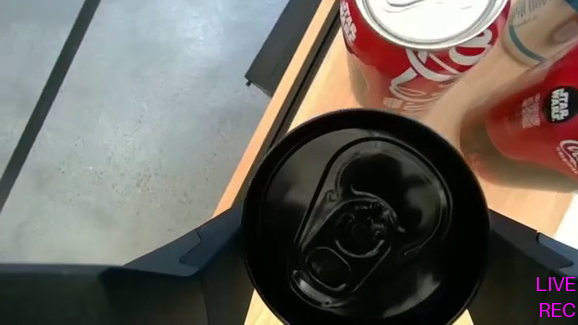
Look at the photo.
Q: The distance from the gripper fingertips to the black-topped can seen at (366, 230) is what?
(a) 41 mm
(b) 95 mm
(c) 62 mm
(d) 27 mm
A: (d)
